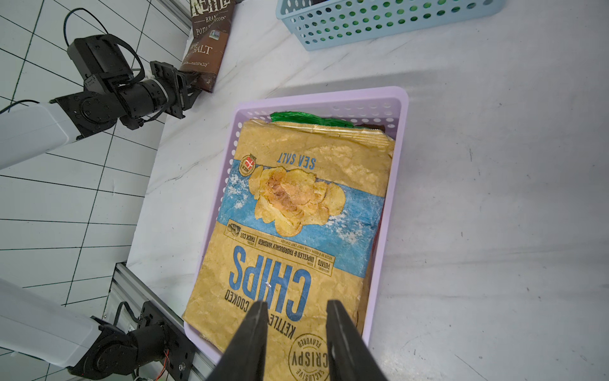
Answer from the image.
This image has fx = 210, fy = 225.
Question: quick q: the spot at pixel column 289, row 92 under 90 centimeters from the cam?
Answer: Yep.

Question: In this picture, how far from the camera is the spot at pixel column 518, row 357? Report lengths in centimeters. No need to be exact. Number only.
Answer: 20

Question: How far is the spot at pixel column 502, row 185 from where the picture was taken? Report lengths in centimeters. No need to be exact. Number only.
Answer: 23

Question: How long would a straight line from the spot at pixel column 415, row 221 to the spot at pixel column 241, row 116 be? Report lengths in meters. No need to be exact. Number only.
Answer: 0.29

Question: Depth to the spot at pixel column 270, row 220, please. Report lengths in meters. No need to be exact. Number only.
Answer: 0.27

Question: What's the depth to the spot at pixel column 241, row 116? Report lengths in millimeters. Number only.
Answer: 351

